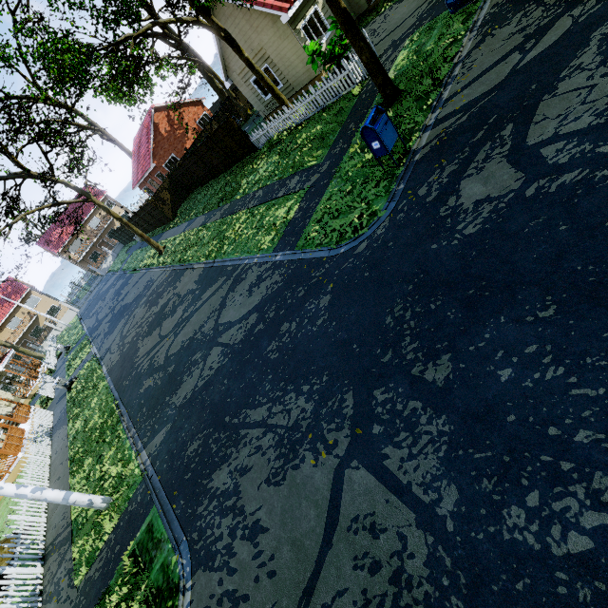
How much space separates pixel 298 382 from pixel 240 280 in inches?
217

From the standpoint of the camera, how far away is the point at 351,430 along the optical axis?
15.2ft

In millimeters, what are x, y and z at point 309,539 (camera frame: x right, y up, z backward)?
(72, -3245, -4195)

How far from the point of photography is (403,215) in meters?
6.49

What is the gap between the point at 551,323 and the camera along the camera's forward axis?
361cm

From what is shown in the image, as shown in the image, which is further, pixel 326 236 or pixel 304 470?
pixel 326 236

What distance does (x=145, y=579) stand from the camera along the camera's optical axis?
232 inches

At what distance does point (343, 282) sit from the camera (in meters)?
6.65

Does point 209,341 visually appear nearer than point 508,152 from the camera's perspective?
No

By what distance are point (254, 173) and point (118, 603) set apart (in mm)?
16620

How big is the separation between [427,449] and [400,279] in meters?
2.89

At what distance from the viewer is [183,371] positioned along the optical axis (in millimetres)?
9703

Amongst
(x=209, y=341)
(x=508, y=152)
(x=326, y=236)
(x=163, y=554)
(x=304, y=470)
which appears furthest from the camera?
(x=209, y=341)

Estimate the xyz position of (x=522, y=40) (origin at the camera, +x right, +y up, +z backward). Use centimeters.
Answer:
(497, 599, -691)

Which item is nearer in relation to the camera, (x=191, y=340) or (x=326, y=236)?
(x=326, y=236)

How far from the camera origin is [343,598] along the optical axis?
11.7 ft

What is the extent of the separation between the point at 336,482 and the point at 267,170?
14.2 m

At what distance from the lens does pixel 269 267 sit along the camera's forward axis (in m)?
9.54

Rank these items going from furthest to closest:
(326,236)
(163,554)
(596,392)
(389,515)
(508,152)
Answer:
(326,236) → (163,554) → (508,152) → (389,515) → (596,392)

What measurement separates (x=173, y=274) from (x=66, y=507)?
11.3 meters

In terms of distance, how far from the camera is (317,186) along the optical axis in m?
10.2

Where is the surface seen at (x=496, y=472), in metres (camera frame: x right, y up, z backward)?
(2.04, -1.79, -3.23)

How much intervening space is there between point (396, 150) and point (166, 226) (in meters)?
25.1
